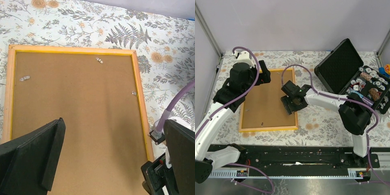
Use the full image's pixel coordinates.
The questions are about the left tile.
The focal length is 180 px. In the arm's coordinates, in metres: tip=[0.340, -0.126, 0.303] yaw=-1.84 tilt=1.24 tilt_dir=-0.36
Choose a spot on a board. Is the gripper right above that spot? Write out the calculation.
Board: at (77, 113)
Going straight down, the gripper lands at: (83, 147)
Gap right in the image: about -0.018 m
Gap up in the image: about 0.081 m
Image right, in the arm's axes = (cos(yaw), sin(yaw)) = (cos(-1.84), sin(-1.84)) = (-0.266, -0.964)
Image up, in the arm's axes = (-sin(yaw), cos(yaw)) = (0.964, -0.266)
Move = gap right * image right + gap up * image up = -0.018 * (-0.266, -0.964) + 0.081 * (0.964, -0.266) = (0.083, -0.004) m
Target = tip + move = (0.340, -0.126) + (0.083, -0.004) = (0.423, -0.130) m
Distance to move = sqrt(0.083^2 + (-0.004)^2) = 0.083 m
Lined up (within 0.02 m)? 0.083 >= 0.02, so no
